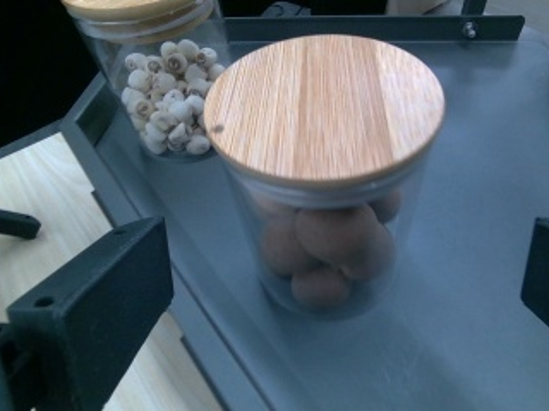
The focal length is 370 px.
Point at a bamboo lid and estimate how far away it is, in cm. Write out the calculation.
Location: (323, 108)
Edges: (205, 111), (443, 111)
Size in pixels = 443 - 205 = 238 px
Real size: about 6.5 cm
Distance from the camera = focal length * real size / size in pixels = 370 * 6.5 / 238 = 10.1 cm
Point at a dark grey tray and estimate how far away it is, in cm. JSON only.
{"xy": [450, 348], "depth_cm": 14.4}
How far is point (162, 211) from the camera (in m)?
0.193
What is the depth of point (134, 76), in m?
0.172
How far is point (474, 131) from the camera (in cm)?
21.9
